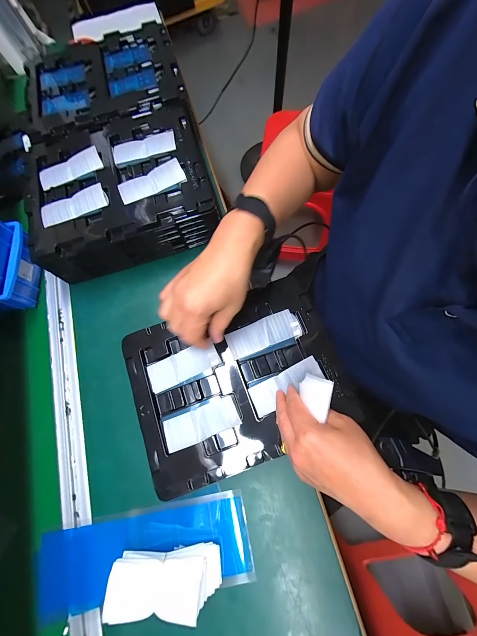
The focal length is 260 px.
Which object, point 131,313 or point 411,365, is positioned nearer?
point 411,365

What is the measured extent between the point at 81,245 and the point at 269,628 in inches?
20.98

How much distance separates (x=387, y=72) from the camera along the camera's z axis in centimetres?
18.2

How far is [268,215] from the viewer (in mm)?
294

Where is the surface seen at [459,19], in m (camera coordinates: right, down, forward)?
(0.126, -0.169, 0.146)

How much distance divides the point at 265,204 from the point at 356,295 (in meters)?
0.144

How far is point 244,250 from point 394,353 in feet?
0.614

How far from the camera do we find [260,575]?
31.1 cm

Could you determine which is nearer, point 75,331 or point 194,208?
point 194,208

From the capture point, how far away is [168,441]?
1.078 feet

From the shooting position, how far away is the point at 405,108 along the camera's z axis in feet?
0.593

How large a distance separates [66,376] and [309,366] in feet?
1.210

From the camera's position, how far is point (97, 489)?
35.1 centimetres

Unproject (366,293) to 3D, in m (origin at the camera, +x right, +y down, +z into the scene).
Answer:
(0.132, -0.025, 0.267)

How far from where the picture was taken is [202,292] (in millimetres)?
259

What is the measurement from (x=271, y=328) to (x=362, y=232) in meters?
0.165

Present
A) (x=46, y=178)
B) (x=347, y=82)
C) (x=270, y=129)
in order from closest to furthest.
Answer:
(x=347, y=82) < (x=46, y=178) < (x=270, y=129)

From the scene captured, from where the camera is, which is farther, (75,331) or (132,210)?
(75,331)

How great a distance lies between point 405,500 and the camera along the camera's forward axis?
0.721 ft

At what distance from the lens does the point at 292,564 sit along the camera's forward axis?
1.025 ft

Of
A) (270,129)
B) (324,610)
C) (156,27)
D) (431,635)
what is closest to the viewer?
(324,610)

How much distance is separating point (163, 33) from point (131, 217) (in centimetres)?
39.2

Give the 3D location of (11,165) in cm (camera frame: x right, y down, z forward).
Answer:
(-45.7, -30.7, 52.1)
